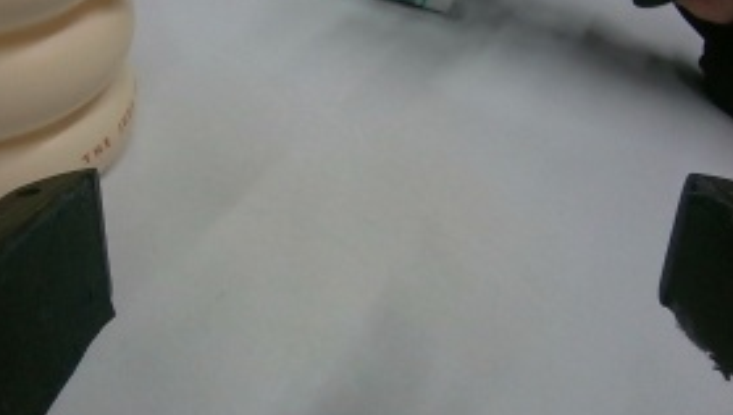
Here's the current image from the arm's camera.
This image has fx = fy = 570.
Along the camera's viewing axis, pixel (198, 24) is 0.26 metres out.
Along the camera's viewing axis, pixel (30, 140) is 0.15 metres out.
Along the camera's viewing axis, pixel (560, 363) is 0.19 metres out.
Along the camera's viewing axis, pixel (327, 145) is 0.23 metres out.
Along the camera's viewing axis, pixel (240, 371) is 0.16 metres out.
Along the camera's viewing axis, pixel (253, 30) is 0.27 metres out.
